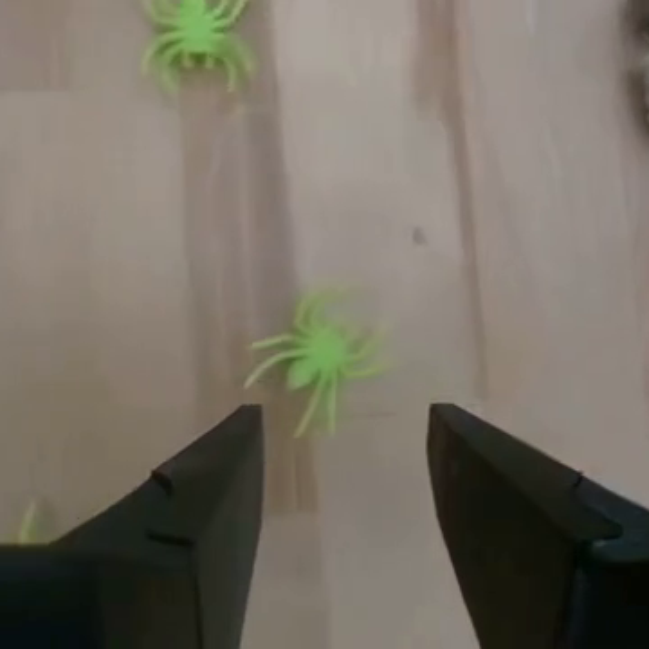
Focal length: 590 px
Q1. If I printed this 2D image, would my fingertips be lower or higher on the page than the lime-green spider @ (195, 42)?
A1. The fingertips are lower in the 2D image.

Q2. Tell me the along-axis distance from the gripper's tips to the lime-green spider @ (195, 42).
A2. 0.052 m more.

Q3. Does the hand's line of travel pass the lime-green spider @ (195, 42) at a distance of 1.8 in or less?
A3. No.

